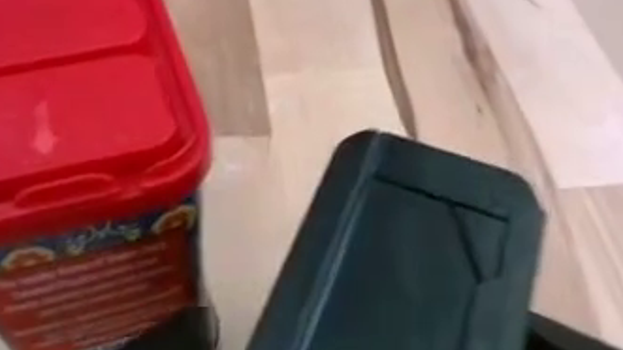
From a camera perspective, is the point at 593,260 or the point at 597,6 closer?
the point at 593,260

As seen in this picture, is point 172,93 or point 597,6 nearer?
point 172,93

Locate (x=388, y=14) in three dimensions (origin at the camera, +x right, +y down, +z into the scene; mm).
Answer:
(31, -64, 255)

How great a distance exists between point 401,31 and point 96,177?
7.25 inches

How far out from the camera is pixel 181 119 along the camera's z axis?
9.5cm

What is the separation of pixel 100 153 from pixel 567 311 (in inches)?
5.58

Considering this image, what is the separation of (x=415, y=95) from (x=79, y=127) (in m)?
0.155

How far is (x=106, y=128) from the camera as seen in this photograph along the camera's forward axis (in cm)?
9.0

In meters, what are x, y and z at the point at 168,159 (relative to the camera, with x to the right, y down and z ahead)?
(-0.021, -0.002, 0.090)

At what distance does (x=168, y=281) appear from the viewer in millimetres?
108

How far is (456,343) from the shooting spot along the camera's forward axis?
0.242 ft

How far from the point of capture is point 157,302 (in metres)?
0.112

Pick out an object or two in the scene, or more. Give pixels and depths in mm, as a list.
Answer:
- red tin [40,149]: 86 mm
- dark tin [379,347]: 72 mm

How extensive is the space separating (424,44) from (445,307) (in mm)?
183

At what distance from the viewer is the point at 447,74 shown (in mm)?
234

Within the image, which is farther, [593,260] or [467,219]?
[593,260]

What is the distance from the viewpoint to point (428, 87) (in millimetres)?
229

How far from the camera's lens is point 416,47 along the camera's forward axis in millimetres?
243
